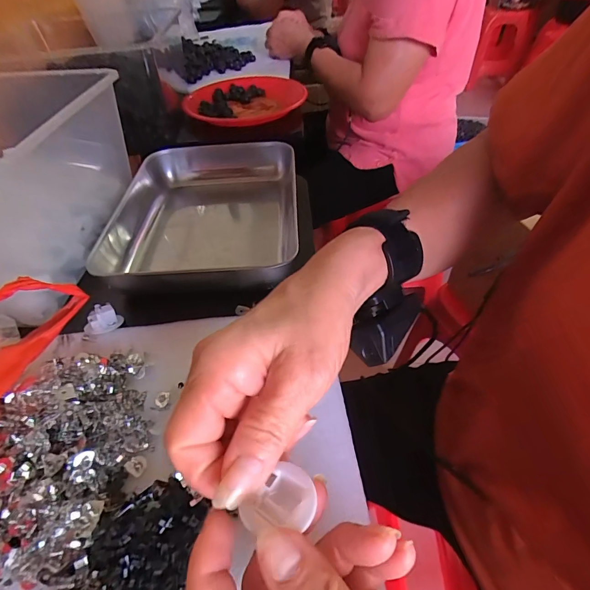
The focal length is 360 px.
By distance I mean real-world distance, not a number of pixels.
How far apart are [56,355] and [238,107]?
1.988 feet

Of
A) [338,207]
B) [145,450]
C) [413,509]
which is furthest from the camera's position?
[338,207]

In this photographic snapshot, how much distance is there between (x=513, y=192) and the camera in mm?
256

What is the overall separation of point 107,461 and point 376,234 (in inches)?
8.95

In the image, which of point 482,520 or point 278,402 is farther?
point 482,520

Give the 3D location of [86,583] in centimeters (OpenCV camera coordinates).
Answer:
(-11.4, 15.7, 19.4)

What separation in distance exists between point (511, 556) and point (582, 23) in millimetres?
368

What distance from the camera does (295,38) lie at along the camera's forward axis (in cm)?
87.1

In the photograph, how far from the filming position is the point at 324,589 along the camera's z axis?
12.3 cm

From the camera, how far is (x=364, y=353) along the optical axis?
0.816ft

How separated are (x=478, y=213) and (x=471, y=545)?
10.79 inches

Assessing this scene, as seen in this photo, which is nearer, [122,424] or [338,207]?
[122,424]

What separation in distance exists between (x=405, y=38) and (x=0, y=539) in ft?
2.780

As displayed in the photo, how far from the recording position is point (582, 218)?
21.4 centimetres

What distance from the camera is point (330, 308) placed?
175 millimetres

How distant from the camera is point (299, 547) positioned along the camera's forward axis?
0.133 meters

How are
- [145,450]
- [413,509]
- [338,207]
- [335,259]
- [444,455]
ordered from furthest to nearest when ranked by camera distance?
[338,207]
[413,509]
[444,455]
[145,450]
[335,259]

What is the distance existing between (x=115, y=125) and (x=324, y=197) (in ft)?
2.044

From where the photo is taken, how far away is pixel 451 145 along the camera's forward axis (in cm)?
96.0

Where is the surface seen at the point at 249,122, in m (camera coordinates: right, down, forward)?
(-0.081, -0.306, 0.632)

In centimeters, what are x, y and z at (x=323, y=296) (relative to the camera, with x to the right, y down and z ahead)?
(1.4, 0.1, 17.9)

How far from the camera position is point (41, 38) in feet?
2.383

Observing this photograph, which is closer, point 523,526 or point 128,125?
point 523,526
